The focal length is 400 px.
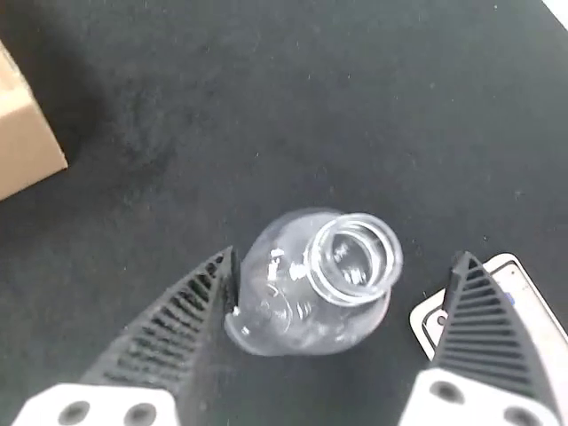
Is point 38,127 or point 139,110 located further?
point 139,110

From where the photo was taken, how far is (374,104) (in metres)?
0.248

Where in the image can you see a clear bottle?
[324, 285]

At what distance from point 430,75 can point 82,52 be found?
21.0 cm

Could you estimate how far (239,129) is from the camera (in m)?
0.221

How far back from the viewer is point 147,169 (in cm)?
20.3

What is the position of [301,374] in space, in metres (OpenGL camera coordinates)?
(0.011, -0.077, -0.189)

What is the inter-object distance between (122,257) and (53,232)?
0.033m

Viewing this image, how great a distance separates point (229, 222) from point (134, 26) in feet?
0.414

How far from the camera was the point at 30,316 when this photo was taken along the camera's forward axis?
17.1 centimetres

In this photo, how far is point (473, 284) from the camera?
0.111m

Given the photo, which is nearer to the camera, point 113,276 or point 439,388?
point 439,388

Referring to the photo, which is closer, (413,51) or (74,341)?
(74,341)

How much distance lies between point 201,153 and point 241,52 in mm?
71

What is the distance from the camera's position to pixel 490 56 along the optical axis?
0.285m

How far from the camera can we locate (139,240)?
0.190 m

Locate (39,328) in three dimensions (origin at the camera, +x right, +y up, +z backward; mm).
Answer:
(-101, -50, -170)

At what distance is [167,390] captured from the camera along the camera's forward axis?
3.22 inches
